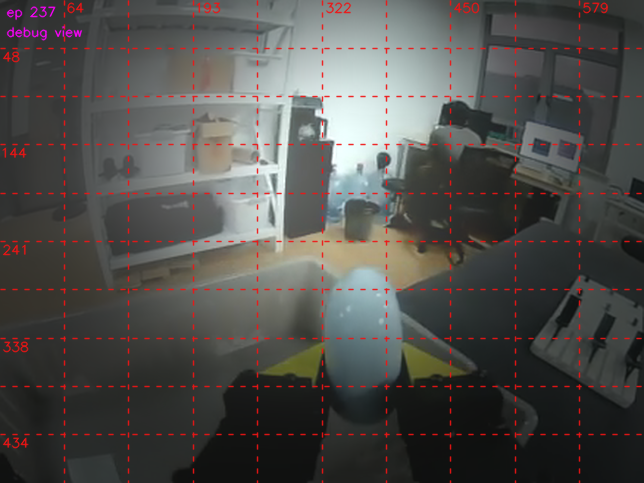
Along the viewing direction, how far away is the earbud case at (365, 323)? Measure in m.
Around 0.10 m.
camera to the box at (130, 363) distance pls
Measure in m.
Around 0.20 m.
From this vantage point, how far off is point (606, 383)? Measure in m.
Around 0.20 m.
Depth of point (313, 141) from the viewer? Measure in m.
Around 1.98 m.
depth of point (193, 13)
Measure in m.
Around 1.17 m.
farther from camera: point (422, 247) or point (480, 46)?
Point (480, 46).
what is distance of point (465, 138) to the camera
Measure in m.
Around 1.82 m.
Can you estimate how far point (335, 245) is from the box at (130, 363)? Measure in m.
Around 1.99 m.
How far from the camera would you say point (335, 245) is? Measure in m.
Around 2.18 m.
